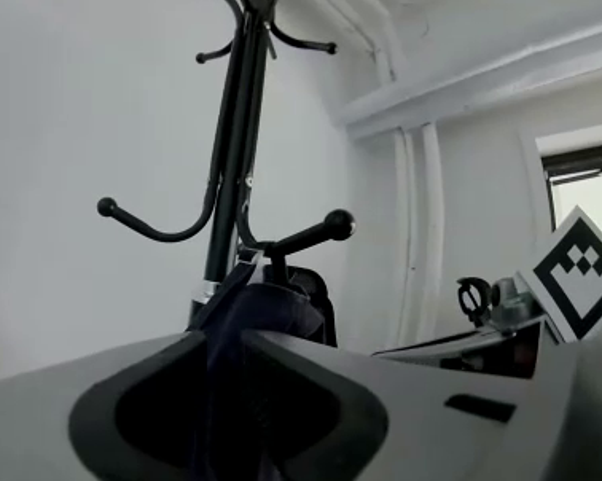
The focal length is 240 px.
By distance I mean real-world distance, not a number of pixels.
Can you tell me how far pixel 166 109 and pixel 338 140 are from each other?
1.140m

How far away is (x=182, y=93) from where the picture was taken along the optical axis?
0.782 meters

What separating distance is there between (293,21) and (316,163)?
103.4cm

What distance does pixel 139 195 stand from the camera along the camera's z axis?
68.3cm

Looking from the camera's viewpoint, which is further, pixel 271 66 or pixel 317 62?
pixel 317 62

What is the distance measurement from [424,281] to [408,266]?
12.1 cm

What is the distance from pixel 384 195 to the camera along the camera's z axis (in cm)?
171.3

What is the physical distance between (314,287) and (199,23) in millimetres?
1372

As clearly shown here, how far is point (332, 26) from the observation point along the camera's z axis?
1.530m

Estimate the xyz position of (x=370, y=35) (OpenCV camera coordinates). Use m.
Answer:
(0.652, -1.537, 1.557)

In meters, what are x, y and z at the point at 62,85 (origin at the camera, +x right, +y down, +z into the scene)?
(-0.769, -0.536, 0.444)

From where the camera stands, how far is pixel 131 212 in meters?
0.664

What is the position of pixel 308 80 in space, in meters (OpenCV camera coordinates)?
(0.099, -1.000, 1.367)

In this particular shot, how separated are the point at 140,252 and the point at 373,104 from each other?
1541 millimetres

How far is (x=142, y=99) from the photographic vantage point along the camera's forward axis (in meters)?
0.666

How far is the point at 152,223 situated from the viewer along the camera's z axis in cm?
71.9

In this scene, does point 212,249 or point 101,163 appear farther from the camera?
point 101,163

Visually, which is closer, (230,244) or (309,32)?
(230,244)

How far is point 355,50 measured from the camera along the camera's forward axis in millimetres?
1710

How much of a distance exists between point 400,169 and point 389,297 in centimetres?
78.7

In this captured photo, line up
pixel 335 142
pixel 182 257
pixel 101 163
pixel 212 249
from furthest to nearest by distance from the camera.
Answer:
1. pixel 335 142
2. pixel 182 257
3. pixel 101 163
4. pixel 212 249

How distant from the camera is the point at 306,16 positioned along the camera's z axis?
1393 mm

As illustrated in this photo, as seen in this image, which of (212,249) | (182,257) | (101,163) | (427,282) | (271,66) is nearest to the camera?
(212,249)
